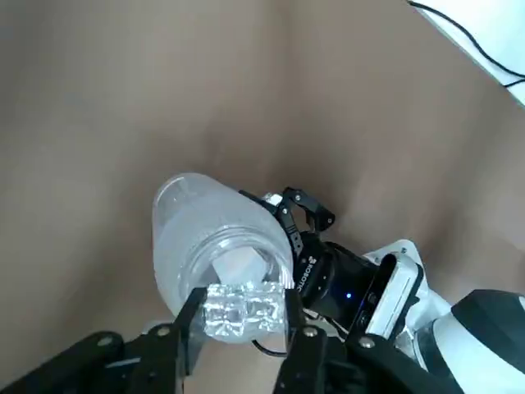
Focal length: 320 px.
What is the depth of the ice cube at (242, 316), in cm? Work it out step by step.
Physical span ≈ 2.7 cm
Edge pixels: (242, 285), (243, 341)
Apparent span = √((243 - 242)² + (341 - 285)²) = 56 px
Depth = focal length × physical span / apparent span = 320 × 2.7 / 56 = 15.4 cm
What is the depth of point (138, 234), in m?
0.374
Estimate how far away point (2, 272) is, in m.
0.329
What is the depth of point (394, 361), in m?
0.092
